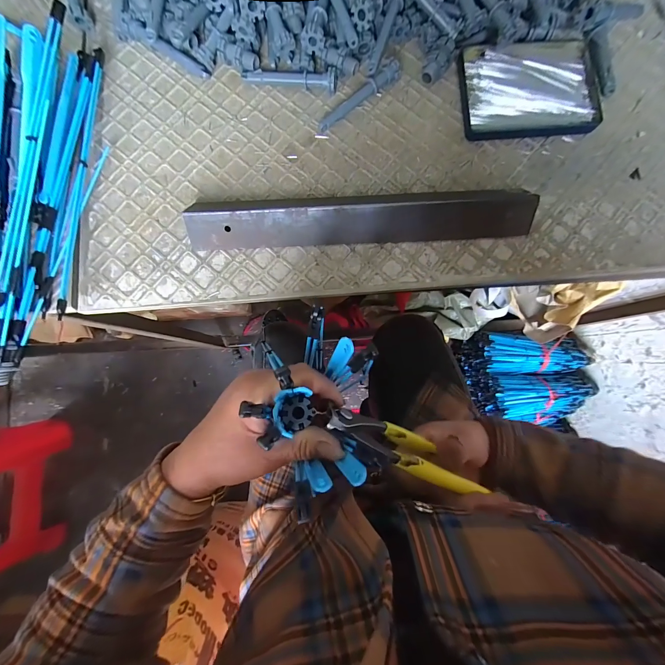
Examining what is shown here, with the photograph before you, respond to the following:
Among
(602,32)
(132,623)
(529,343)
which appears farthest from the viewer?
(529,343)

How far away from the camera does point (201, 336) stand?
840 millimetres

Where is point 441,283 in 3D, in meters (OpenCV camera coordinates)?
(0.103, -0.047, 0.287)

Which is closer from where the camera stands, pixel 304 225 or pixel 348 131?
pixel 304 225

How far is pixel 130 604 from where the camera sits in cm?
20.1

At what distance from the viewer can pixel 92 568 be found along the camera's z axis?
20.3 centimetres

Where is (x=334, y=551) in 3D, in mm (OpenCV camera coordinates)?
(1, 147, 203)

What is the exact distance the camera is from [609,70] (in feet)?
0.976

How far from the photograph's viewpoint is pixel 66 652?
19.3 centimetres

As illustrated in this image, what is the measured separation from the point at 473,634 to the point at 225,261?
12.18 inches

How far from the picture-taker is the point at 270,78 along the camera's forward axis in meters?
0.308

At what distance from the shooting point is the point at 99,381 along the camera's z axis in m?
1.015

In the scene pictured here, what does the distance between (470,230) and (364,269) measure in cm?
10.8

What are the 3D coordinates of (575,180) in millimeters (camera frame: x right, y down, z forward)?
(238, -149, 296)

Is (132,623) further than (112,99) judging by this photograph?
No

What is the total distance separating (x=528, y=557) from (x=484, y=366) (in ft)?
2.485

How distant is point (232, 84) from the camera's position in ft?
1.020

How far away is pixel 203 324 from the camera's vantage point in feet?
3.321

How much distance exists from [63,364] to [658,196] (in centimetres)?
146.9

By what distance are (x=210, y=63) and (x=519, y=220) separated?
0.340 metres

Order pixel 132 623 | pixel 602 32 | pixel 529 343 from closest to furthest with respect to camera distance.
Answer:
pixel 132 623 → pixel 602 32 → pixel 529 343

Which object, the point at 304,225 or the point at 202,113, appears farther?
the point at 202,113

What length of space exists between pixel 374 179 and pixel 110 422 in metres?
1.157
